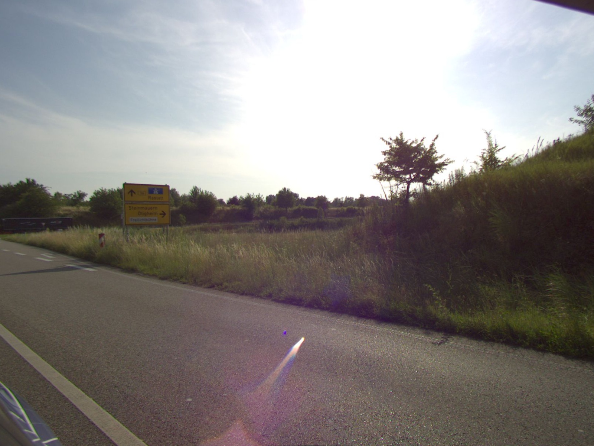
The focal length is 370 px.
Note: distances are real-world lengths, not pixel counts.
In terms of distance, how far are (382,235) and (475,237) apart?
3.16 metres

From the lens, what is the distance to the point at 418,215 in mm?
10946

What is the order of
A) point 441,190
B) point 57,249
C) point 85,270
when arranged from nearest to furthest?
point 441,190 < point 85,270 < point 57,249

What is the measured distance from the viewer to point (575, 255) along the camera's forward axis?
7.20 metres

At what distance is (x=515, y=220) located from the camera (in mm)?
8267

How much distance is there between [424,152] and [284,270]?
685 cm

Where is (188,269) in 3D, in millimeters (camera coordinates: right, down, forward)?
(-3386, 1411, 11795)

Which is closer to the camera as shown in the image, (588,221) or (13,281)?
(588,221)

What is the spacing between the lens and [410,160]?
13.5m

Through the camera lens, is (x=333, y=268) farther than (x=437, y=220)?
No

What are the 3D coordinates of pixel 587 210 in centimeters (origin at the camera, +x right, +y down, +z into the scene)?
(649, -28, 796)

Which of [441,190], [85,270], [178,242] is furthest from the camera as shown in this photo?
[178,242]

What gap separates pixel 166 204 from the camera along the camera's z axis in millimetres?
20048

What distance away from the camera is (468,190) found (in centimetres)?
1102

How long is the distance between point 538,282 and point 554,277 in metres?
0.90

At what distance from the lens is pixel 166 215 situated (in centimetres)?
2006

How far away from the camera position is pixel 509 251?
796 centimetres

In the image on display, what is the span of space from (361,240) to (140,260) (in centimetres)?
829

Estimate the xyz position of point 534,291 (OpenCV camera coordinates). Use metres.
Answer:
(4.47, 1.24, 6.75)

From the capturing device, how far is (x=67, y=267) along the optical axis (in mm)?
14674

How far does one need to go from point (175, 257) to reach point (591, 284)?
12.4 metres

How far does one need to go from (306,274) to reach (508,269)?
466 centimetres
